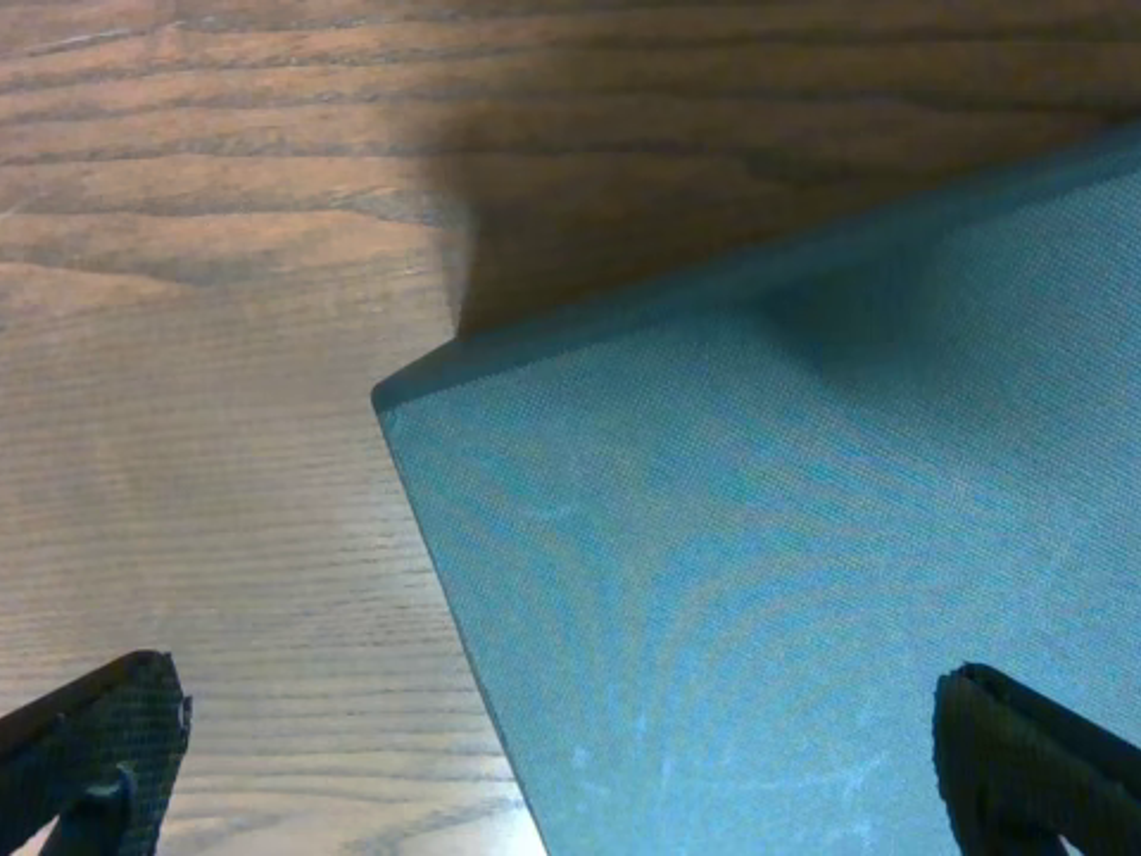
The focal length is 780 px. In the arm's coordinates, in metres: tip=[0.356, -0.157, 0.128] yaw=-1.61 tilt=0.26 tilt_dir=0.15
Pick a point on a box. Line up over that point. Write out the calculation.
Box: at (868, 476)
Going straight down, the gripper lands at: (571, 543)
Offset right in the picture: about 0.055 m
Offset up in the picture: about 0.015 m
Picture right, in the arm's axes = (cos(yaw), sin(yaw)) = (cos(-1.61), sin(-1.61)) = (-0.039, -0.999)
Picture up, in the arm's axes = (-sin(yaw), cos(yaw)) = (0.999, -0.039)
Move = offset right * picture right + offset up * picture up = 0.055 * (-0.039, -0.999) + 0.015 * (0.999, -0.039) = (0.013, -0.056) m
Goal = tip + move = (0.356, -0.157) + (0.013, -0.056) = (0.369, -0.213) m
Distance to move = sqrt(0.013^2 + (-0.056)^2) = 0.057 m
Lined up to begin with (within 0.02 m)? 0.057 >= 0.02, so no
